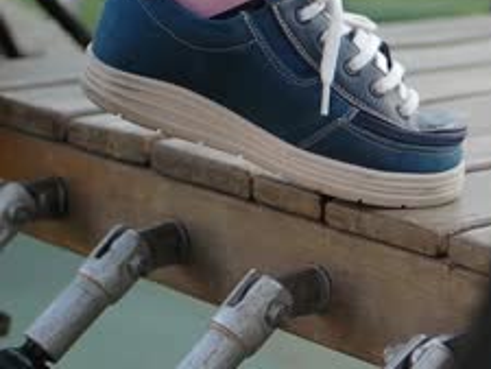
1. Guess the length of the metal clamp at <105, 282>.
around 0.11m
2. What's the grasp width for the metal clamp at <105, 282>?
around 0.03m
3. Depth of the metal clamp at <105, 282> from the viewer?
around 1.46m
